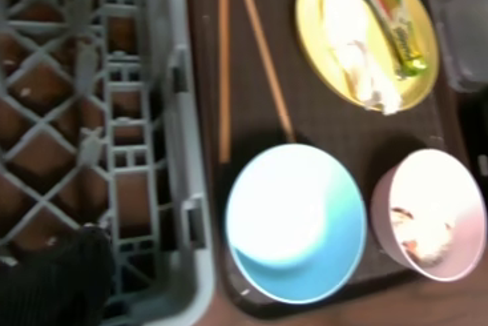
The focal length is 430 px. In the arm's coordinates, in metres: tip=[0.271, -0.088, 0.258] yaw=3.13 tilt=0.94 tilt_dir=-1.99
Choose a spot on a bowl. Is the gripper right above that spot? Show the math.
Bowl: pixel (294, 213)
Where the gripper would land: (130, 263)
Offset right in the picture ≈ 0.132 m
Offset up in the picture ≈ 0.044 m
Picture right, in the arm's axes = (cos(yaw), sin(yaw)) = (cos(3.13), sin(3.13)) = (-1.000, 0.012)
Picture up, in the arm's axes = (-sin(yaw), cos(yaw)) = (-0.012, -1.000)
Move = offset right * picture right + offset up * picture up = 0.132 * (-1.000, 0.012) + 0.044 * (-0.012, -1.000) = (-0.133, -0.042) m
New position = tip + move = (0.271, -0.088) + (-0.133, -0.042) = (0.138, -0.130) m
Distance to move = sqrt((-0.133)^2 + (-0.042)^2) = 0.139 m
Lined up (within 0.02 m)? 0.139 >= 0.02, so no
